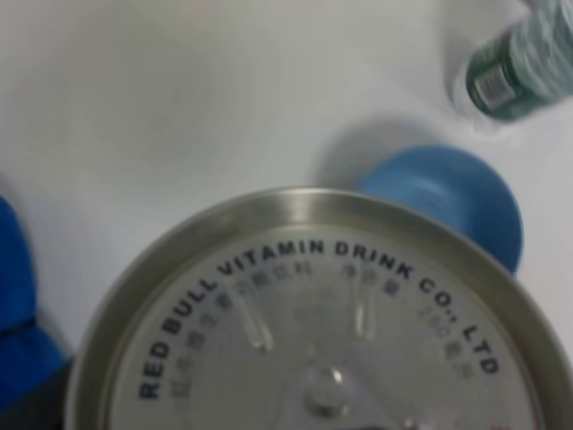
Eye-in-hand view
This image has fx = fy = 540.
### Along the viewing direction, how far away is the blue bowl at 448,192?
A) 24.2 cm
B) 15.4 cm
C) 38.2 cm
C

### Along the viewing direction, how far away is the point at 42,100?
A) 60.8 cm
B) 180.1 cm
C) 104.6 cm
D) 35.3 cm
D

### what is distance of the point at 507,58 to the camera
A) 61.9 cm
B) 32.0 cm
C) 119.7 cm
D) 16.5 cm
B

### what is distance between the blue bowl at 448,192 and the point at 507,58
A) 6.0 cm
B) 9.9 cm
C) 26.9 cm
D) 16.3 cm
B

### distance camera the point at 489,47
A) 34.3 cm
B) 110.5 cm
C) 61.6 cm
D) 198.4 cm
A

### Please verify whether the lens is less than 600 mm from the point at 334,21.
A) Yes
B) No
A

